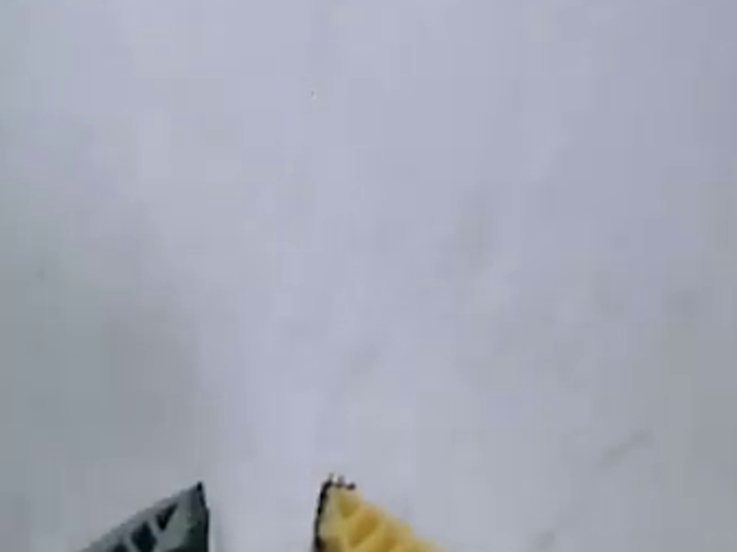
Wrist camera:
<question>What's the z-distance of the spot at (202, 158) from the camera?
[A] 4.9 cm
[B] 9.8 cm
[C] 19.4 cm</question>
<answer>C</answer>
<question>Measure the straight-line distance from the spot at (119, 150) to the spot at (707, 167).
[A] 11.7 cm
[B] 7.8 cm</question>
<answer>A</answer>
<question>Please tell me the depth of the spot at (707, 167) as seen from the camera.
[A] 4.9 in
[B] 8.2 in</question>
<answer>B</answer>
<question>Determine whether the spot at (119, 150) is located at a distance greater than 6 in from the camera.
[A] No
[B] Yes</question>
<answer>B</answer>
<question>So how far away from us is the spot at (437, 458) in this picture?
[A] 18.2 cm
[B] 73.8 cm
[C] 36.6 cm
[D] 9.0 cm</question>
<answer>A</answer>
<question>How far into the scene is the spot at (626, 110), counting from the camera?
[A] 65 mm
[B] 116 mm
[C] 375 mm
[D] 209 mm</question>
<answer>D</answer>
